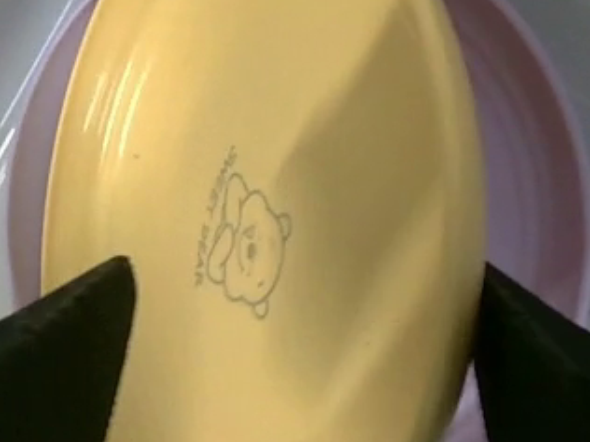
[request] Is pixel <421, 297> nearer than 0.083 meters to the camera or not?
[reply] no
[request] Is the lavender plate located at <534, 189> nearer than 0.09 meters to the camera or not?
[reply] no
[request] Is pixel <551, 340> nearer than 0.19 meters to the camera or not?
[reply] yes
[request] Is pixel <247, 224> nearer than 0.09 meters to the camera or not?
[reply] no
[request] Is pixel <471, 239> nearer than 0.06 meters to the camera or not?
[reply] no
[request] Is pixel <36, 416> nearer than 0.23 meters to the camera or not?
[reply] yes
